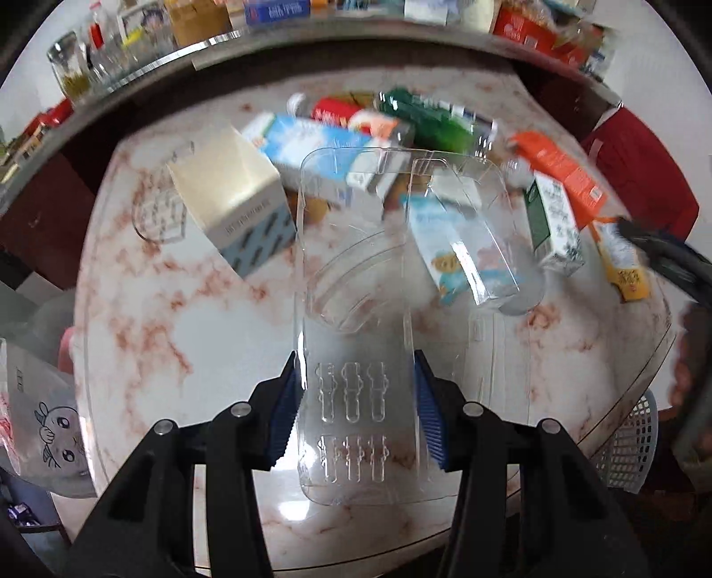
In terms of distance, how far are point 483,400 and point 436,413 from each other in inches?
7.18

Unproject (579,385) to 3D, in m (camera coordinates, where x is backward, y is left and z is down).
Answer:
(-0.218, -0.259, 0.110)

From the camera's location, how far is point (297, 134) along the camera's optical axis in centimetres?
28.9

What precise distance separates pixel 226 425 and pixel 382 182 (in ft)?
0.84

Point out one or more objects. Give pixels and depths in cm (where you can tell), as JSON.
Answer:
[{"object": "marble table", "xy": [178, 320], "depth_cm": 23.4}, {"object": "cartoon bear", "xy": [450, 262], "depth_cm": 26.1}, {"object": "blue-and-white carton", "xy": [307, 147], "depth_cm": 27.8}, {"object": "clear plastic tray", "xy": [356, 311]}]

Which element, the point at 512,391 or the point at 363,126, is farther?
the point at 363,126

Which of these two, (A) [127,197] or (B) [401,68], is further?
(B) [401,68]

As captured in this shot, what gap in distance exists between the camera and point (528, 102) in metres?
0.49

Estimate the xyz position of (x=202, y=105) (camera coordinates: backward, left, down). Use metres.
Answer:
(-0.400, 0.307, -0.376)

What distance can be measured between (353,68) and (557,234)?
1.700 feet

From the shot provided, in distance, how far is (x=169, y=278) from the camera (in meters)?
0.25

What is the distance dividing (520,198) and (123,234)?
56.5cm

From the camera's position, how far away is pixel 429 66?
46.8cm

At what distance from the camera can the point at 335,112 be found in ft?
0.99

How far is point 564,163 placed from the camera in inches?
12.31

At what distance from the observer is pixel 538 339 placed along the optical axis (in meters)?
0.24

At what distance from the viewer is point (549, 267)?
0.904 ft

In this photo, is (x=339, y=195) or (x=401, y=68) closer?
(x=339, y=195)
